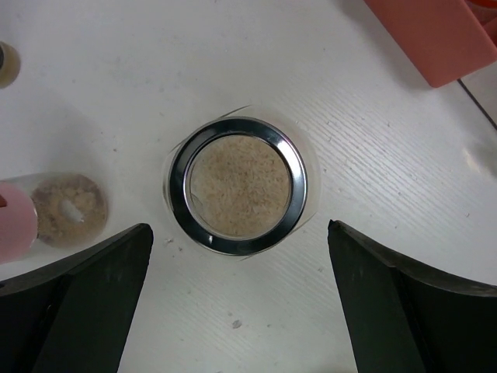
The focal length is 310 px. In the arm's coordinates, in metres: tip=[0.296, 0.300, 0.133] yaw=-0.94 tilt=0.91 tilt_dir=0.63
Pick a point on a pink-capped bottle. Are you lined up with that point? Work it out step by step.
Pink-capped bottle: at (15, 225)
Going straight down, the gripper lands at: (243, 218)
Error right in the image ≈ -0.119 m
Error up in the image ≈ 0.001 m
Image right, in the arm's axes = (cos(yaw), sin(yaw)) = (cos(-0.94), sin(-0.94)) = (0.590, -0.808)
Image up, in the arm's axes = (-sin(yaw), cos(yaw)) = (0.808, 0.590)
Move = error right × image right + error up × image up = -0.119 × (0.590, -0.808) + 0.001 × (0.808, 0.590) = (-0.069, 0.097) m
New position = tip + move = (0.296, 0.300) + (-0.069, 0.097) = (0.227, 0.397) m
Length of the move = √((-0.069)² + 0.097²) = 0.119 m
Lined up (within 0.02 m)? 0.119 ≥ 0.02, so no
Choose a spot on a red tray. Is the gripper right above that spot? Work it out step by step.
Red tray: at (436, 35)
Going straight down, the gripper lands at: (243, 218)
Error right in the image ≈ 0.135 m
Error up in the image ≈ 0.126 m
Image right, in the arm's axes = (cos(yaw), sin(yaw)) = (cos(-0.94), sin(-0.94)) = (0.590, -0.808)
Image up, in the arm's axes = (-sin(yaw), cos(yaw)) = (0.808, 0.590)
Move = error right × image right + error up × image up = 0.135 × (0.590, -0.808) + 0.126 × (0.808, 0.590) = (0.181, -0.035) m
New position = tip + move = (0.296, 0.300) + (0.181, -0.035) = (0.477, 0.265) m
Length of the move = √(0.181² + (-0.035)²) = 0.184 m
Lined up (within 0.02 m)? 0.184 ≥ 0.02, so no
